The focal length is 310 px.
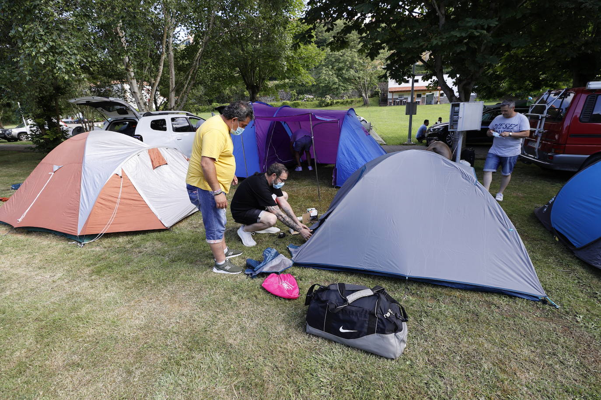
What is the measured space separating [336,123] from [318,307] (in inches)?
249

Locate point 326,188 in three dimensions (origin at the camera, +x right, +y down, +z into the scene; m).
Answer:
(0.58, -0.25, 6.96)

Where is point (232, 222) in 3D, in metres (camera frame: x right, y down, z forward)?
(-1.15, 0.37, 5.24)

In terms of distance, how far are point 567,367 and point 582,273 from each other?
5.22 feet

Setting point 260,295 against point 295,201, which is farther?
point 295,201

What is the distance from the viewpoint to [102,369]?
2.37 meters

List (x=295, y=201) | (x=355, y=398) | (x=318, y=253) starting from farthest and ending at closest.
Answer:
(x=295, y=201)
(x=318, y=253)
(x=355, y=398)

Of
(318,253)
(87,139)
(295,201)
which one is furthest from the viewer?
(295,201)

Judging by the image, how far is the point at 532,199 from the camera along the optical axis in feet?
18.9

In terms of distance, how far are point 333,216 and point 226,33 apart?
11.2m

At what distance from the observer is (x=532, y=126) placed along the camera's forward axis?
6984mm

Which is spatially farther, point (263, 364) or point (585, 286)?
point (585, 286)

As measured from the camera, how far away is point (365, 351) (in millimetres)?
2463

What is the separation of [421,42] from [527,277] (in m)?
5.52

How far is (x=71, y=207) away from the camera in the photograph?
4.46 meters

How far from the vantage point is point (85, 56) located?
7.86 m

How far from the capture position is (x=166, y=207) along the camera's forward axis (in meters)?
4.95

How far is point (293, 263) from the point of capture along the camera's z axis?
3670 mm

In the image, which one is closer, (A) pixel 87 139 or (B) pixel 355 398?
(B) pixel 355 398

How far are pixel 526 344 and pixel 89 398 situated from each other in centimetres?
332

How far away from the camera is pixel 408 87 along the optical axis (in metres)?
44.8

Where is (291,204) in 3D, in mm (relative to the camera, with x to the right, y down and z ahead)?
(-167, 90, 6047)

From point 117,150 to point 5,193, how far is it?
4.47 metres
